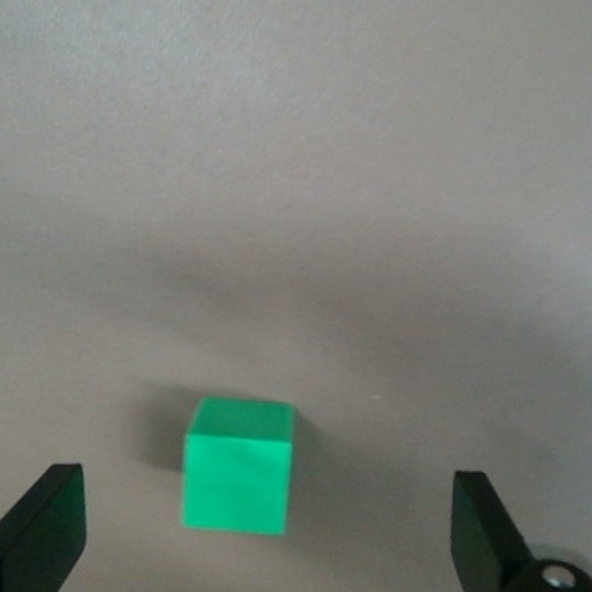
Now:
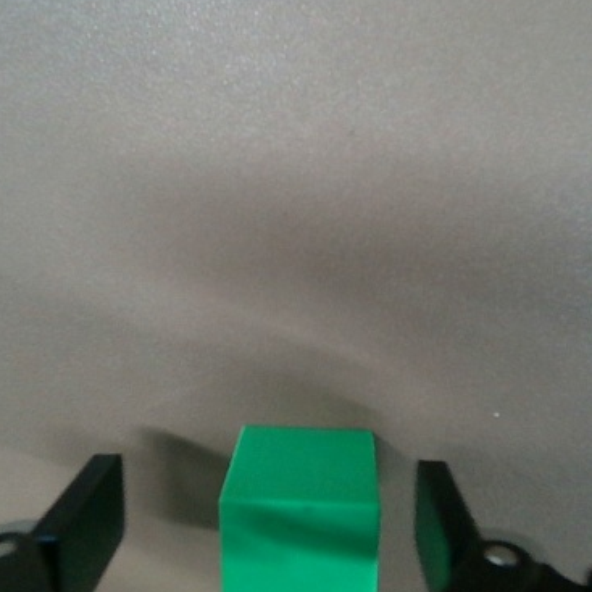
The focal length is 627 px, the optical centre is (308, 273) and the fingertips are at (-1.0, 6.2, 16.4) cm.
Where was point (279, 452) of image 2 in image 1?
[226, 413]
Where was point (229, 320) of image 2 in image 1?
[190, 323]
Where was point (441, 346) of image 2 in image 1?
[347, 348]
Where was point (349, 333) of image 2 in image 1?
[281, 335]
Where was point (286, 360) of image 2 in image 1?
[235, 351]
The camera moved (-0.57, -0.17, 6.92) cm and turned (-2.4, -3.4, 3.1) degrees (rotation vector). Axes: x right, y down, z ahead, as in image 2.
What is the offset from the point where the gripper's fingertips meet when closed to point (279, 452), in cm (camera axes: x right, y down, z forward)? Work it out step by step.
Match in image 1: (226, 413)
Lens distortion: small
With the camera's turn undone = (226, 413) rotated by (2.4, 3.4, -3.1) degrees = (271, 388)
Disparity in y = 388 - 452 = -64 px
Pixels from centre = 388 - 273 = 115 px
Depth = (focal length * move down - pixels from centre * move ahead) / disparity = (627 * (-0.17) - 115 * 6.92) / (-64) = (-106.59 - 795.8) / (-64) = -902.39 / (-64) = 14.1 cm
Right of the camera = (x - centre x) * depth / focal length = (279 - 308) * 14.1 / 627 = -0.7 cm
Down from the camera = (y - centre y) * depth / focal length = (452 - 273) * 14.1 / 627 = 4.0 cm
From the fingertips = (right, down, depth) - fingertips = (-0.7, 4.0, 14.1) - (-1.0, 6.2, 16.4) = (0.3, -2.2, -2.3) cm
Between the fingers? no
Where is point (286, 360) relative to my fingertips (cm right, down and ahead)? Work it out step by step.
Match in image 1: (235, 351)
Lens distortion: small
With the camera's turn undone = (235, 351) rotated by (2.4, 3.4, -3.1) degrees = (276, 327)
Disparity in y = 327 - 360 = -33 px
Pixels from centre = 327 - 273 = 54 px
Depth = (focal length * move down - pixels from centre * move ahead) / disparity = (627 * (-0.17) - 54 * 6.92) / (-33) = (-106.59 - 373.68) / (-33) = -480.27 / (-33) = 14.6 cm
Right of the camera = (x - centre x) * depth / focal length = (286 - 308) * 14.6 / 627 = -0.5 cm
Down from the camera = (y - centre y) * depth / focal length = (360 - 273) * 14.6 / 627 = 2.0 cm
From the fingertips = (right, down, depth) - fingertips = (-0.5, 2.0, 14.6) - (-1.0, 6.2, 16.4) = (0.5, -4.2, -1.8) cm
Between the fingers? no
